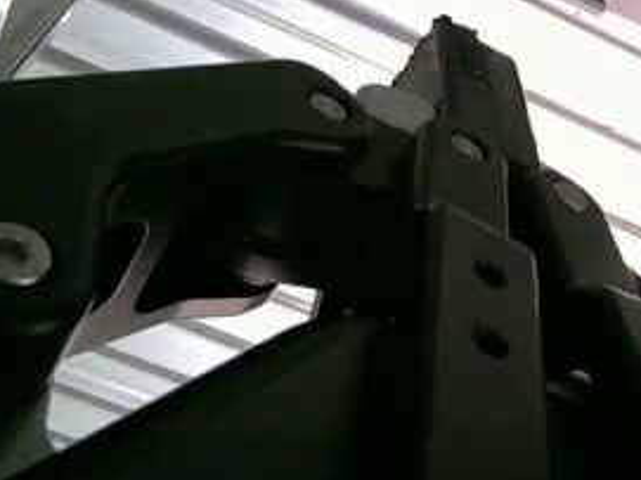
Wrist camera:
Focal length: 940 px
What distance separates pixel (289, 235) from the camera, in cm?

~10.9 centimetres

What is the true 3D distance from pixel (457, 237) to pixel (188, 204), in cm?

~2.9 centimetres

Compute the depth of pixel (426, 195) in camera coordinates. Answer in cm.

~10.6 centimetres

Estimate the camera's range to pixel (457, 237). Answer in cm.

~9.6 centimetres

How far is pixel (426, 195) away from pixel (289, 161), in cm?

~1.6 centimetres

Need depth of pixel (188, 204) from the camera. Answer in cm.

~10.2 centimetres

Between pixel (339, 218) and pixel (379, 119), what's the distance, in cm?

~2.2 centimetres

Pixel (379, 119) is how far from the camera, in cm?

~12.5 centimetres

